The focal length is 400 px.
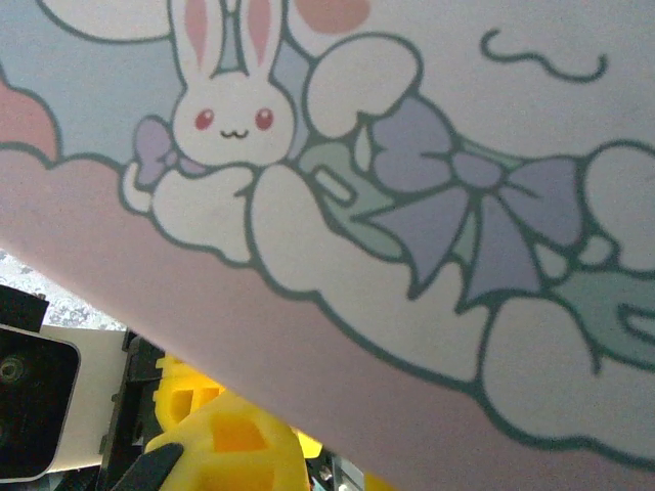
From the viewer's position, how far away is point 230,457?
60 mm

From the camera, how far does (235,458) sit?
0.195 ft

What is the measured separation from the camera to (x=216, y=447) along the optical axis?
0.204 ft

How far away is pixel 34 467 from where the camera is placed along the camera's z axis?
0.175 meters

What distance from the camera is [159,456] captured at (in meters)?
0.060

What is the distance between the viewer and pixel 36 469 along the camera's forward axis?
175 millimetres

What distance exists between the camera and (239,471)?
59 millimetres

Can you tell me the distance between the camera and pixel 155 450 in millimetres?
63
